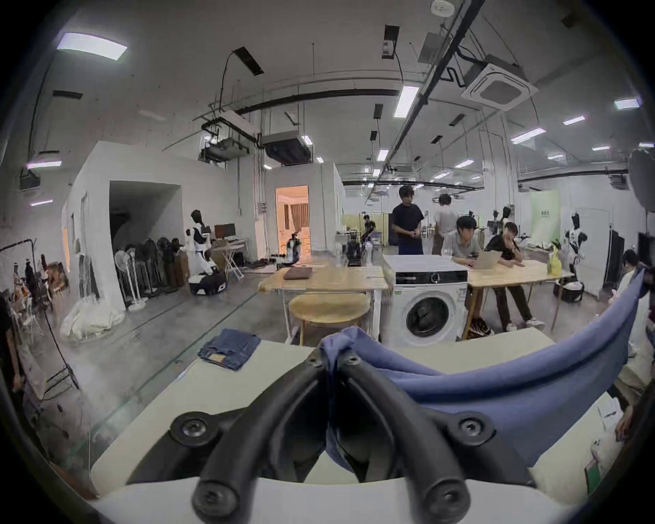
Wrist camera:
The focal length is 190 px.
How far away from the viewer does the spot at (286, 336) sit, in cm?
Roughly 199.6 centimetres.
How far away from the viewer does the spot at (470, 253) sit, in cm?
179.4 centimetres from the camera.
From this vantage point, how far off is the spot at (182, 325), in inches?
It's 82.0 inches away.
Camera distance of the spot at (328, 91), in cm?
268.8 centimetres or so.
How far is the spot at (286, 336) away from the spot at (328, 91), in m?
They're about 4.055 metres apart.
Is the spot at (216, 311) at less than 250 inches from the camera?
Yes.
